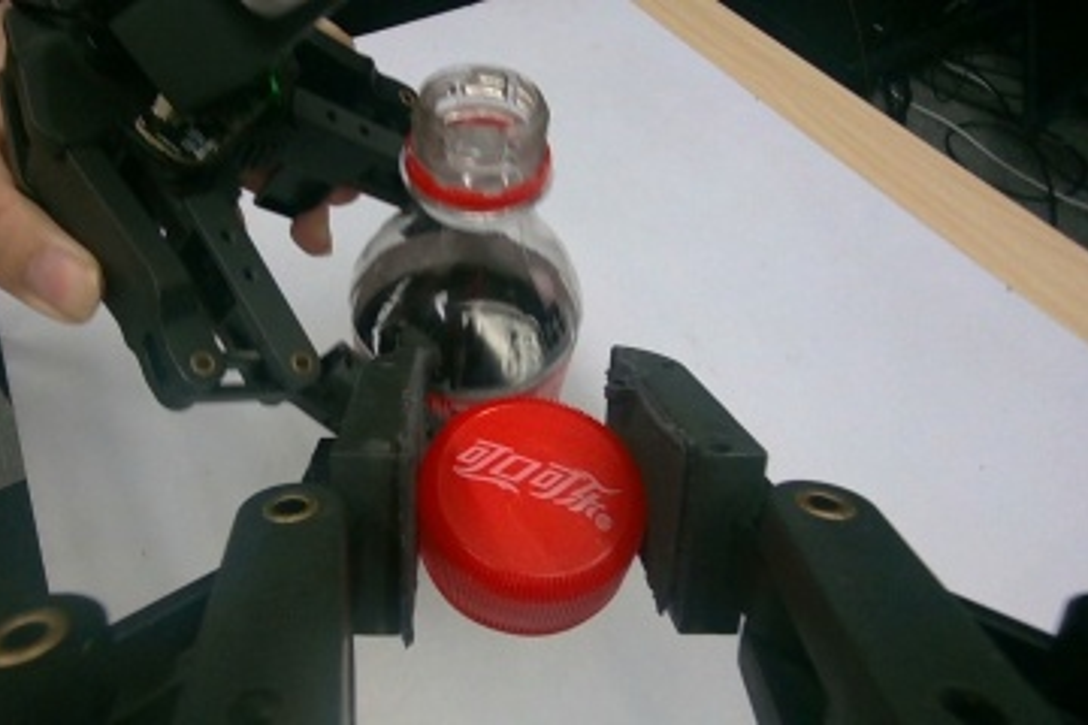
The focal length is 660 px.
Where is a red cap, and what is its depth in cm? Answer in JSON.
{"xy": [533, 502], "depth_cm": 8.1}
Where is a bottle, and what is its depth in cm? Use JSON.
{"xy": [460, 273], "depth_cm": 15.3}
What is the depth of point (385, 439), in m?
0.075
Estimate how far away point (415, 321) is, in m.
0.159
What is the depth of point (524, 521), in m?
0.079
